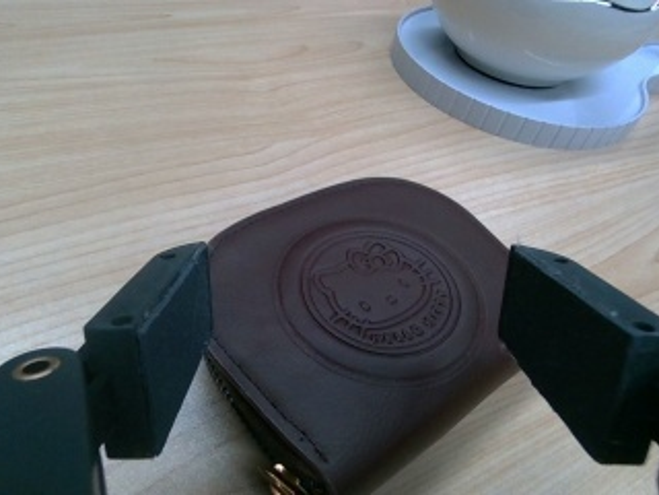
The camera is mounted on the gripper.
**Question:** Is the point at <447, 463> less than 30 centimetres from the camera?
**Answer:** Yes

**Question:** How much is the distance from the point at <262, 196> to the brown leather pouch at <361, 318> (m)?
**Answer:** 0.09 metres

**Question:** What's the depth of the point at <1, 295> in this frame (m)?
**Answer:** 0.14 metres

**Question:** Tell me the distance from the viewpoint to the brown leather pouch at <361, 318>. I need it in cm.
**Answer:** 13 centimetres

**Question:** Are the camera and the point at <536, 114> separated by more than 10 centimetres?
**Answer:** Yes

